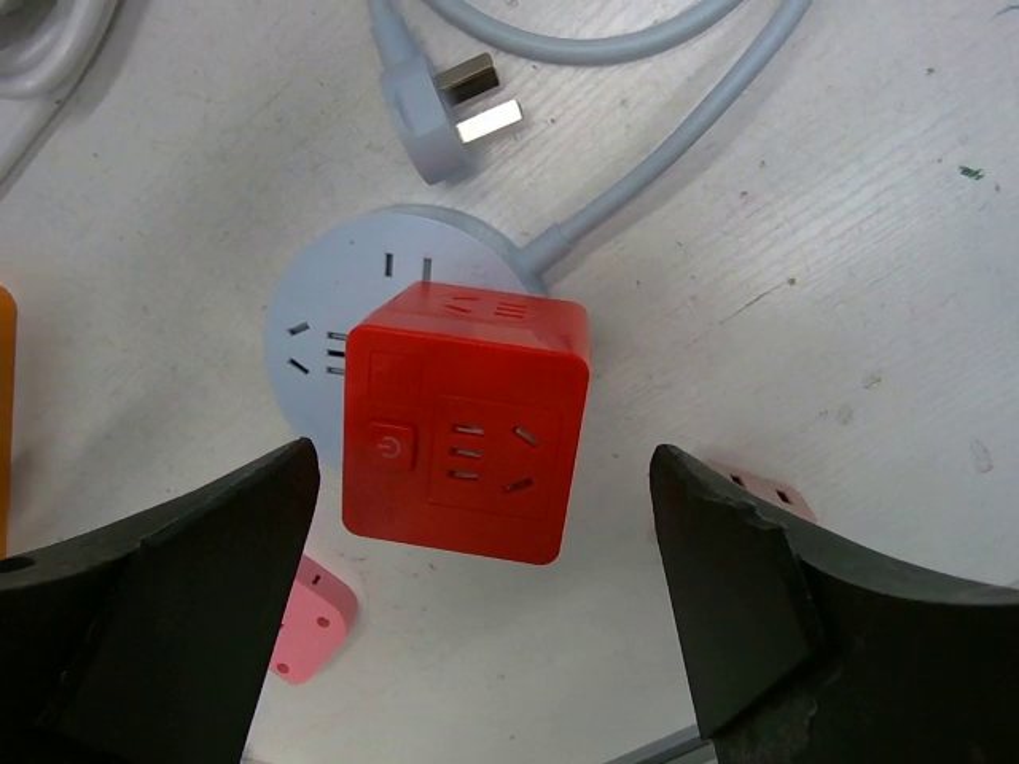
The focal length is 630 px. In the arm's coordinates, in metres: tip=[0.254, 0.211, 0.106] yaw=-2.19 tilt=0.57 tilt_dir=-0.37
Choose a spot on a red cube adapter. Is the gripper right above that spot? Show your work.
Red cube adapter: pixel (465, 378)
Going straight down, the gripper lands at: (487, 452)
Error right in the picture ≈ -0.004 m
Error up in the picture ≈ 0.019 m
Picture right, in the arm's axes = (cos(yaw), sin(yaw)) = (cos(-2.19), sin(-2.19)) = (-0.580, -0.814)
Picture up, in the arm's axes = (-sin(yaw), cos(yaw)) = (0.814, -0.580)
Move = error right * picture right + error up * picture up = -0.004 * (-0.580, -0.814) + 0.019 * (0.814, -0.580) = (0.018, -0.008) m
Target = tip + move = (0.254, 0.211) + (0.018, -0.008) = (0.272, 0.203) m
Length of the move = sqrt(0.018^2 + (-0.008)^2) = 0.01970 m
Lined up (within 0.02 m)? 0.01970 < 0.02, so yes
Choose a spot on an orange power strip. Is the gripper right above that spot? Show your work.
Orange power strip: pixel (8, 314)
Going straight down, the gripper lands at: (487, 452)
Error right in the picture ≈ -0.215 m
Error up in the picture ≈ 0.010 m
Picture right, in the arm's axes = (cos(yaw), sin(yaw)) = (cos(-2.19), sin(-2.19)) = (-0.580, -0.814)
Picture up, in the arm's axes = (-sin(yaw), cos(yaw)) = (0.814, -0.580)
Move = error right * picture right + error up * picture up = -0.215 * (-0.580, -0.814) + 0.010 * (0.814, -0.580) = (0.133, 0.169) m
Target = tip + move = (0.254, 0.211) + (0.133, 0.169) = (0.387, 0.380) m
Length of the move = sqrt(0.133^2 + 0.169^2) = 0.215 m
Lined up (within 0.02 m)? 0.215 >= 0.02, so no
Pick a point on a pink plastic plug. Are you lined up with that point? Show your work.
Pink plastic plug: pixel (320, 613)
Going straight down, the gripper lands at: (487, 452)
Error right in the picture ≈ -0.088 m
Error up in the picture ≈ -0.116 m
Picture right, in the arm's axes = (cos(yaw), sin(yaw)) = (cos(-2.19), sin(-2.19)) = (-0.580, -0.814)
Picture up, in the arm's axes = (-sin(yaw), cos(yaw)) = (0.814, -0.580)
Move = error right * picture right + error up * picture up = -0.088 * (-0.580, -0.814) + (-0.116) * (0.814, -0.580) = (-0.043, 0.139) m
Target = tip + move = (0.254, 0.211) + (-0.043, 0.139) = (0.211, 0.350) m
Length of the move = sqrt((-0.043)^2 + 0.139^2) = 0.145 m
Lined up (within 0.02 m)? 0.145 >= 0.02, so no
